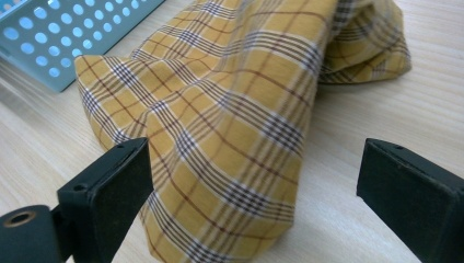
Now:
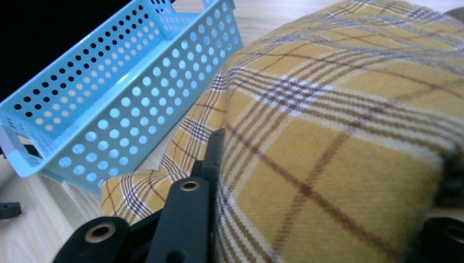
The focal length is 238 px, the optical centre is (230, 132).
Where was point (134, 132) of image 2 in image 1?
[87, 24]
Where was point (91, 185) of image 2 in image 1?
[42, 71]
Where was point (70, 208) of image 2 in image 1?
[16, 103]
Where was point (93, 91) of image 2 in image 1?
out of view
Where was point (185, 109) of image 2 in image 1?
[141, 15]
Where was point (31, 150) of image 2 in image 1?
out of view
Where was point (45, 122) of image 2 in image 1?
out of view
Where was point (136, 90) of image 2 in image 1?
out of view
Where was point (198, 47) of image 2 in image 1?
out of view
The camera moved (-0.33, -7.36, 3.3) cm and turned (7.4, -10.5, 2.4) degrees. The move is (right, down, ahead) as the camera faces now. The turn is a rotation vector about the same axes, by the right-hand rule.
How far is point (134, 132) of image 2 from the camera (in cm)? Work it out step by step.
In image 1: (87, 24)
Lens distortion: small
Corrected for the turn = (87, 24) rotated by (-7.4, 10.5, -2.4) degrees = (143, 71)
Parallax in y = 71 - 132 = -61 px
Pixels from centre = 71 - 132 = -61 px
Depth = (focal length * move down - pixels from centre * move ahead) / parallax = (238 * (-7.36) - (-61) * 3.3) / (-61) = (-1751.68 - (-201.3)) / (-61) = -1550.38 / (-61) = 25.4 cm
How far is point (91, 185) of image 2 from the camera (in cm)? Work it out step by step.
In image 1: (42, 71)
Lens distortion: small
Corrected for the turn = (42, 71) rotated by (-7.4, 10.5, -2.4) degrees = (106, 114)
Parallax in y = 114 - 185 = -71 px
Pixels from centre = 114 - 132 = -18 px
Depth = (focal length * move down - pixels from centre * move ahead) / parallax = (238 * (-7.36) - (-18) * 3.3) / (-71) = (-1751.68 - (-59.4)) / (-71) = -1692.28 / (-71) = 23.8 cm
